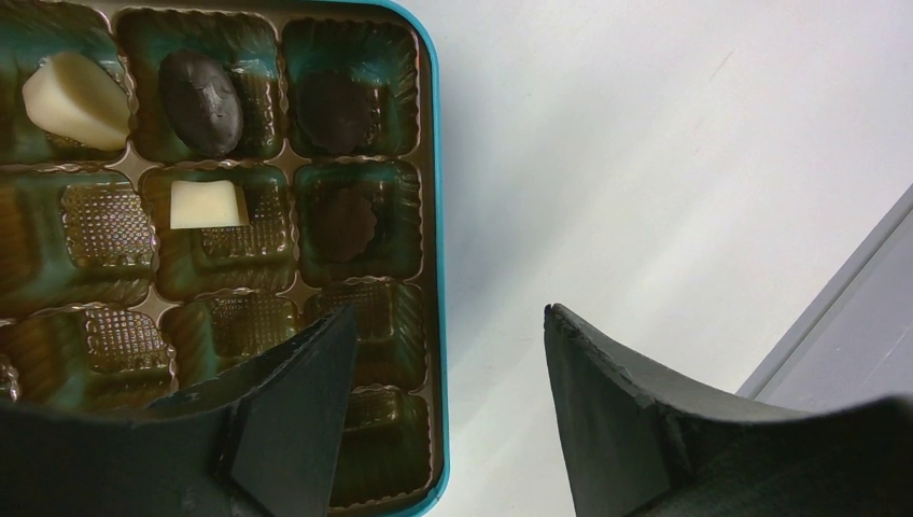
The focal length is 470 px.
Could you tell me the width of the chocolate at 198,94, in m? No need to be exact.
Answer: That'd be about 0.02 m.
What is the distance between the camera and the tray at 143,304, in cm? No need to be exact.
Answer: Its depth is about 15 cm.
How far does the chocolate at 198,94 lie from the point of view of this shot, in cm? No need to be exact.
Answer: 14 cm from the camera.
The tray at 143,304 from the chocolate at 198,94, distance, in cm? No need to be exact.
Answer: The distance is about 7 cm.
